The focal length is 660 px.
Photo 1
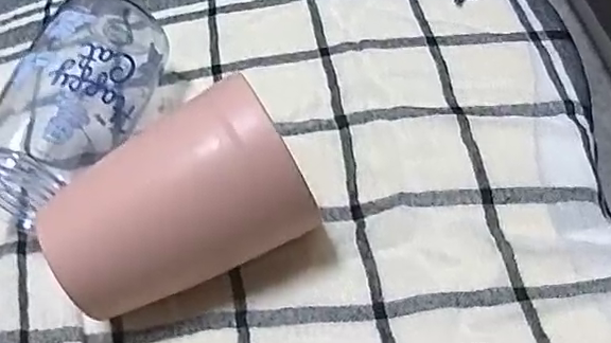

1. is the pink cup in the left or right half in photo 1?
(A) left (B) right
(A)
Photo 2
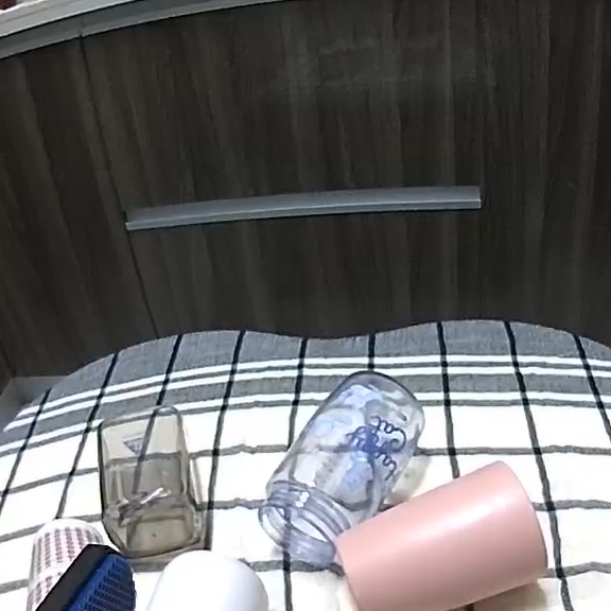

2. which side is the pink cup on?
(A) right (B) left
(A)
